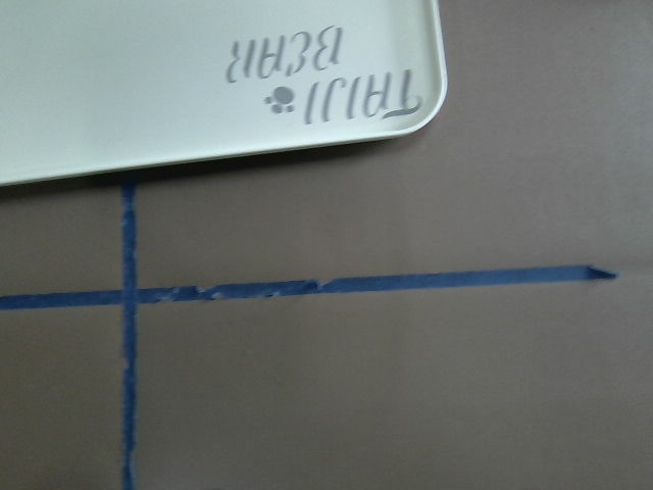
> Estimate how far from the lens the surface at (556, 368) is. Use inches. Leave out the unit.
12.2
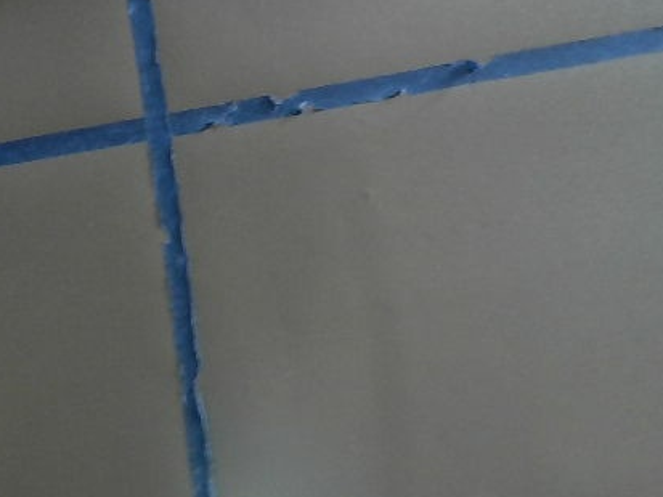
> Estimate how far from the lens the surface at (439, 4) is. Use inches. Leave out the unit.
11.9
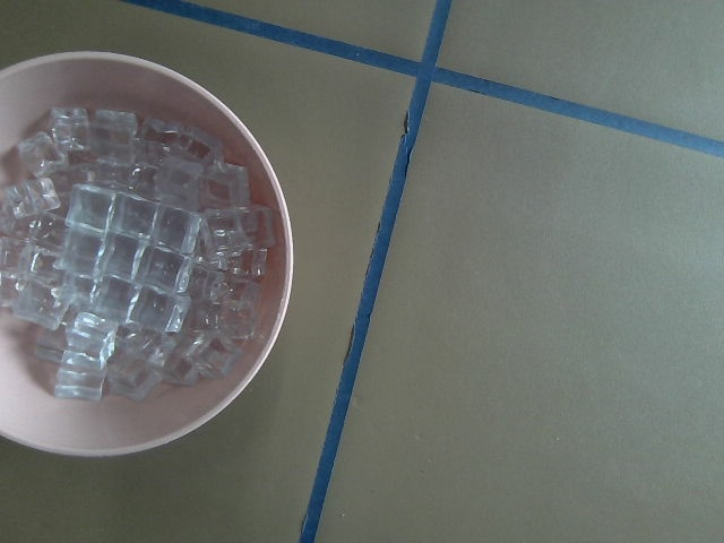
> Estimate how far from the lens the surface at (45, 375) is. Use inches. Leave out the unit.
11.9
